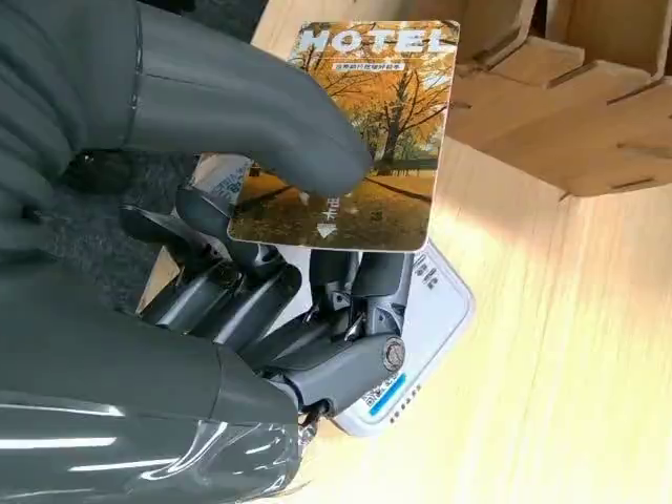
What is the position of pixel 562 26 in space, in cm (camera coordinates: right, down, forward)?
(11.4, -11.3, 22.1)

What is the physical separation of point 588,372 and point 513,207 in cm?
11.3

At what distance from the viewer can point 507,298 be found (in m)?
0.25

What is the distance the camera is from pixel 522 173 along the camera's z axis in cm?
26.8

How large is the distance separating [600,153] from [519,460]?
17.1 centimetres

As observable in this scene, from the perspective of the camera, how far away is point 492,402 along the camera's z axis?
0.792ft

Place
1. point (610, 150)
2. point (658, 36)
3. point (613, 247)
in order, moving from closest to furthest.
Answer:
1. point (658, 36)
2. point (610, 150)
3. point (613, 247)

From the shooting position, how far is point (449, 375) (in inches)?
9.14

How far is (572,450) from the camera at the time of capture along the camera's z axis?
0.26 meters

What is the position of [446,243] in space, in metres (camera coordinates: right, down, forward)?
(0.060, -0.005, 0.241)

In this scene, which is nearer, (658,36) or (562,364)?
(658,36)

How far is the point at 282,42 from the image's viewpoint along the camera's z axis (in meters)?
0.23

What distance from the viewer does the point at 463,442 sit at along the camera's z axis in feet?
0.76

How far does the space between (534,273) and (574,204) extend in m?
0.06

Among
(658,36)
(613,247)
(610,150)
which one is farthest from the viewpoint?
(613,247)

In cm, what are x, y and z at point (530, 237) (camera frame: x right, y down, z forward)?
(11.6, -0.8, 26.3)

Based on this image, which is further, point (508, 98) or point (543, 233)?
point (543, 233)

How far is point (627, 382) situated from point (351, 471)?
0.648 ft

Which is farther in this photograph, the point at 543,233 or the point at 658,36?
the point at 543,233

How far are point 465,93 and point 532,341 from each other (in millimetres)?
144

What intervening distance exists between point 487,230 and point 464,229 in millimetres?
16

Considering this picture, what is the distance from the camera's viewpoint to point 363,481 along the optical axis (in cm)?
21.1

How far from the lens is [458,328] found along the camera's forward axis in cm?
22.2
